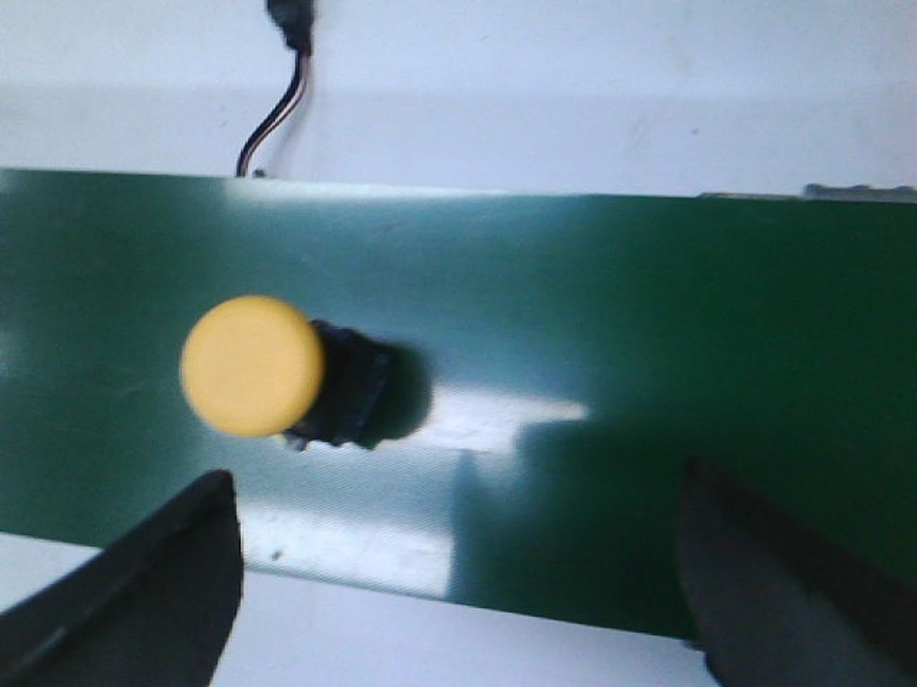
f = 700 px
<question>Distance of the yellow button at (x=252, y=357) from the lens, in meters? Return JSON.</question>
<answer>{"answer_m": 0.177}</answer>
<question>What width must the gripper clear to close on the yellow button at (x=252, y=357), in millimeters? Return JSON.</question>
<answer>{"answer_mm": 37}</answer>
